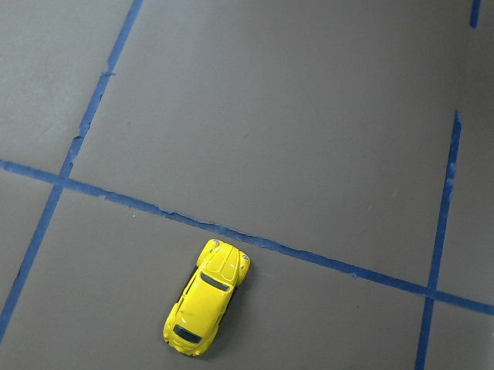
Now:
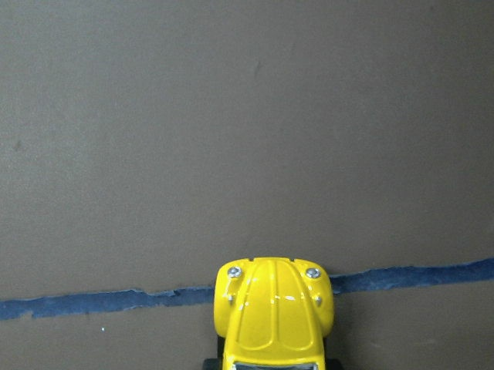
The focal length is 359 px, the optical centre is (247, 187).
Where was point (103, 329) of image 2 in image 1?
[134, 216]
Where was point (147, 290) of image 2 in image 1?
[160, 207]
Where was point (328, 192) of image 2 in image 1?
[254, 198]
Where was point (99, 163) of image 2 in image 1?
[161, 145]
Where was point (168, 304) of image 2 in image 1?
[167, 216]
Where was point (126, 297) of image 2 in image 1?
[150, 207]
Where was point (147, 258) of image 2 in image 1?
[166, 194]
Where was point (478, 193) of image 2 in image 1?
[315, 224]
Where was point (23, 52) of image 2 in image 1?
[147, 83]
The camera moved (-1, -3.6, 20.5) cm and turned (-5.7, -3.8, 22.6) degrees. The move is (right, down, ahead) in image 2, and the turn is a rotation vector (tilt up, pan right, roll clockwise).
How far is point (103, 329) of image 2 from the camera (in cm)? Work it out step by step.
Match in image 1: (134, 216)
Lens distortion: small
Corrected for the turn = (134, 216) rotated by (5.7, 3.8, -22.6) degrees = (172, 216)
Parallax in y = 216 - 329 = -113 px
Pixels from centre = 216 - 187 = 29 px
Depth = (focal length * move down - pixels from centre * move ahead) / parallax = (359 * (-3.6) - 29 * 20.5) / (-113) = (-1292.4 - 594.5) / (-113) = -1886.9 / (-113) = 16.7 cm
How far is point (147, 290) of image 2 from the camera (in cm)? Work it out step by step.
Match in image 1: (160, 207)
Lens distortion: small
Corrected for the turn = (160, 207) rotated by (5.7, 3.8, -22.6) degrees = (192, 199)
Parallax in y = 199 - 290 = -91 px
Pixels from centre = 199 - 187 = 12 px
Depth = (focal length * move down - pixels from centre * move ahead) / parallax = (359 * (-3.6) - 12 * 20.5) / (-91) = (-1292.4 - 246) / (-91) = -1538.4 / (-91) = 16.9 cm
